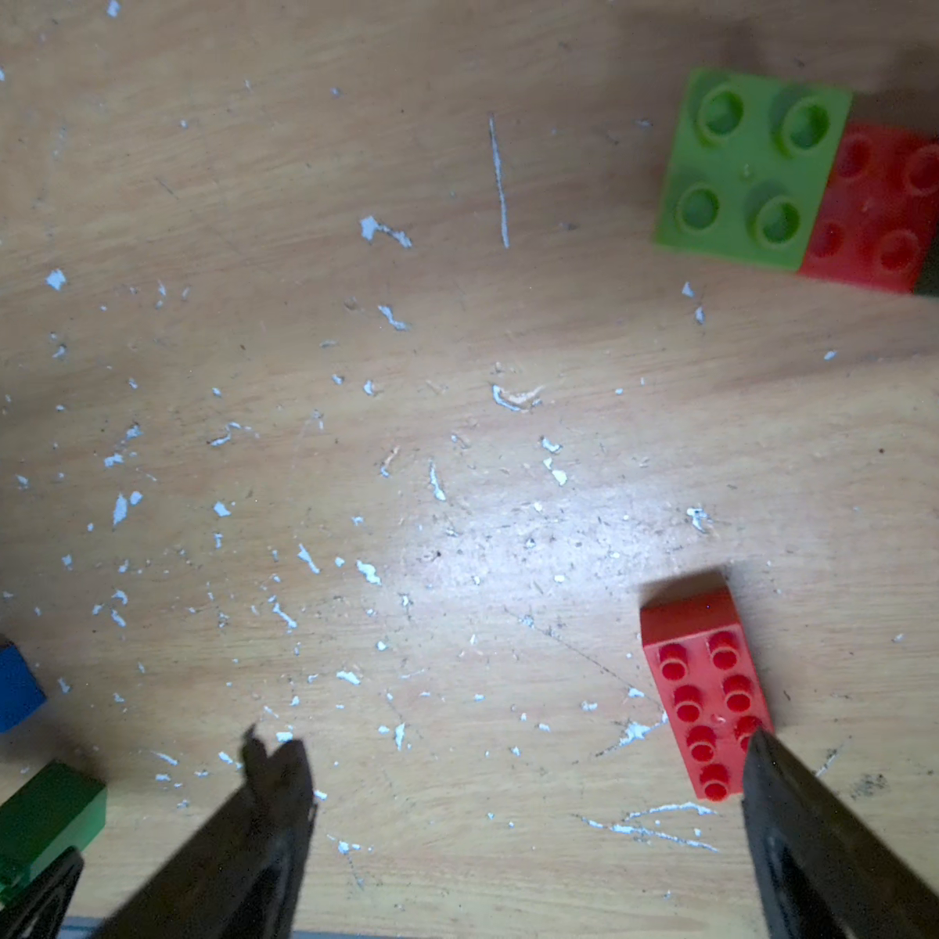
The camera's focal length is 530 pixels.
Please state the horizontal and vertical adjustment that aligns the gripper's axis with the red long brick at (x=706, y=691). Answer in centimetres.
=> right 6.1; down 4.9
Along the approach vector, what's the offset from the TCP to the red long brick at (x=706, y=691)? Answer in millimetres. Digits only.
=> 60
